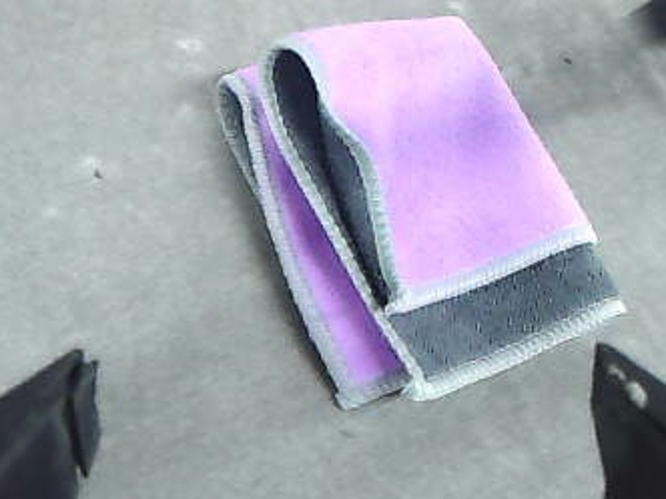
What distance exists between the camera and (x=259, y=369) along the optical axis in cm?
30.3

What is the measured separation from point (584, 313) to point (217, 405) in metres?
0.134

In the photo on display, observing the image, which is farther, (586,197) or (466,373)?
(586,197)

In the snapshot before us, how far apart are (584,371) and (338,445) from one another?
3.90 inches

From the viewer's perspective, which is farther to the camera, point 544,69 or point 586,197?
point 544,69

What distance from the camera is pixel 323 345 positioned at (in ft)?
0.998

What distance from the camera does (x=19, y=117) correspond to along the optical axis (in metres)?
0.319

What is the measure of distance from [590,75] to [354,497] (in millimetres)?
222

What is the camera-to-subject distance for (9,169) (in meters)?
0.310

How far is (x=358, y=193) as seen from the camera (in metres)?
0.304

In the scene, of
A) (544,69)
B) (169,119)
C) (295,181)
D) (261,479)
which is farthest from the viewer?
(544,69)

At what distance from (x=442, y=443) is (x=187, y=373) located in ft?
0.286

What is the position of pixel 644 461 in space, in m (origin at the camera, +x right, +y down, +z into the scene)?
(0.036, 0.024, 0.108)

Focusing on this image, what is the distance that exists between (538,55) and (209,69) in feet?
0.496

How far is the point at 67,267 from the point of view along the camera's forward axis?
0.300 meters

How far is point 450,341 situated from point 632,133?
0.501 feet

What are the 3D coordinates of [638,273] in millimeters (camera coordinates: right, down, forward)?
(121, 9, 364)

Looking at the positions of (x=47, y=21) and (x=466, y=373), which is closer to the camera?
(x=466, y=373)

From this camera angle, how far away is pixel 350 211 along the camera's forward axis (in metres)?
0.308

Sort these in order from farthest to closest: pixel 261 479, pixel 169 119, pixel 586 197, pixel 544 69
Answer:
1. pixel 544 69
2. pixel 586 197
3. pixel 169 119
4. pixel 261 479

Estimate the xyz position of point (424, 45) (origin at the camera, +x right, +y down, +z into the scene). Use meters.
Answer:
(0.034, -0.077, 0.337)

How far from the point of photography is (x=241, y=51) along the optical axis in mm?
360

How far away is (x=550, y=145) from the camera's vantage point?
0.380 meters
